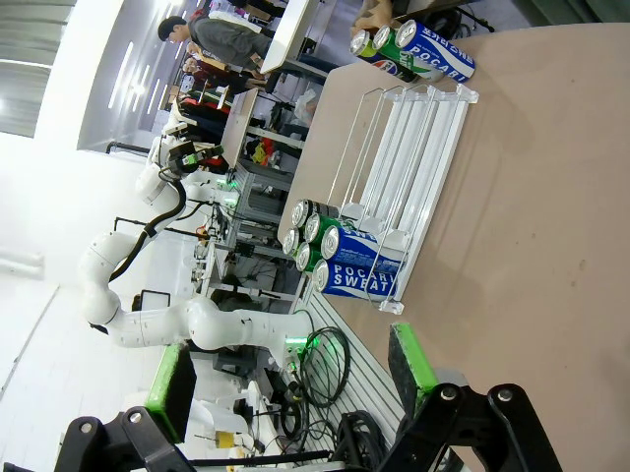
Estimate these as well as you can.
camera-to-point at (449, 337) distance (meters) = 0.464
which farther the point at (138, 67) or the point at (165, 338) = point at (138, 67)
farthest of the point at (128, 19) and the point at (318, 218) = point at (128, 19)
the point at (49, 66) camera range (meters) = 3.363
